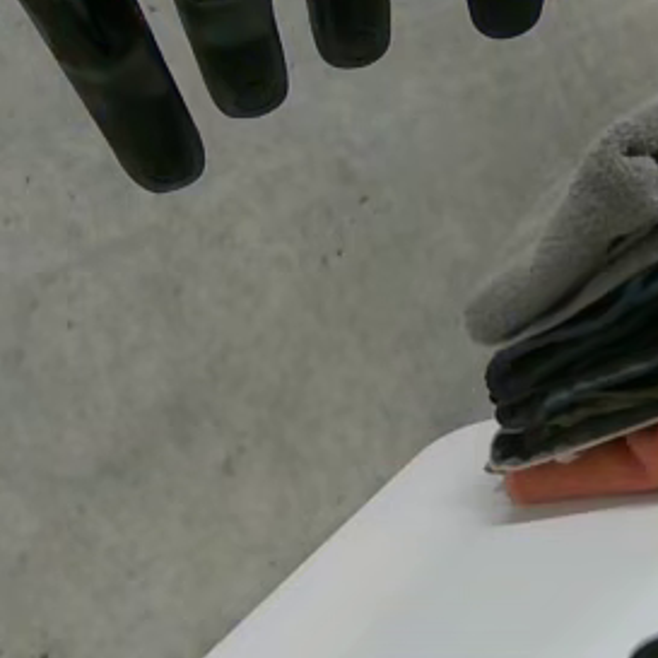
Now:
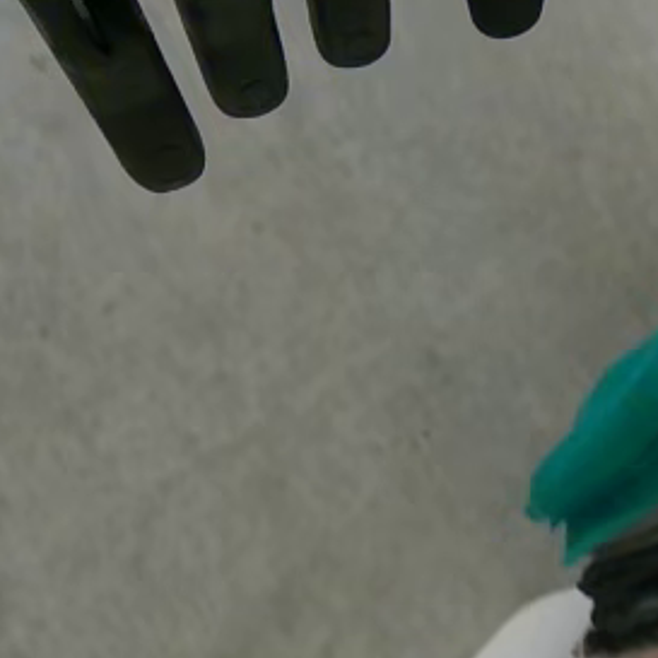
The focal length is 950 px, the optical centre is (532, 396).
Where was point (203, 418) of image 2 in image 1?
[89, 209]
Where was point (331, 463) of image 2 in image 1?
[234, 273]
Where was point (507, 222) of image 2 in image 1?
[432, 40]
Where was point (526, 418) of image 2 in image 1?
[447, 247]
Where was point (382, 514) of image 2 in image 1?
[289, 331]
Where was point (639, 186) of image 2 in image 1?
[576, 20]
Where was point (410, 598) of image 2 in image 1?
[319, 420]
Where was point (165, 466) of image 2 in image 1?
[44, 256]
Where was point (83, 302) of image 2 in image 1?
out of view
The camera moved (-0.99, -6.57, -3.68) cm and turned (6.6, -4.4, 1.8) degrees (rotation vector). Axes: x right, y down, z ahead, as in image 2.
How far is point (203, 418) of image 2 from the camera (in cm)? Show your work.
Same point in image 1: (89, 209)
Lens distortion: small
Without the rotation = (89, 209) rotated by (-6.6, 4.4, -1.8) degrees = (177, 337)
Disparity in y = 337 - 418 = -81 px
Pixels from centre = 337 - 396 = -59 px
Depth = (focal length * move down - pixels from centre * move ahead) / disparity = (950 * (-6.57) - (-59) * (-3.68)) / (-81) = (-6241.5 - 217.12) / (-81) = -6458.62 / (-81) = 79.7 cm
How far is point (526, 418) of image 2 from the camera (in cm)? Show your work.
Same point in image 1: (447, 247)
Lens distortion: small
Without the rotation = (447, 247) rotated by (-6.6, 4.4, -1.8) degrees = (518, 360)
Disparity in y = 360 - 418 = -58 px
Pixels from centre = 360 - 396 = -36 px
Depth = (focal length * move down - pixels from centre * move ahead) / disparity = (950 * (-6.57) - (-36) * (-3.68)) / (-58) = (-6241.5 - 132.48) / (-58) = -6373.98 / (-58) = 109.9 cm
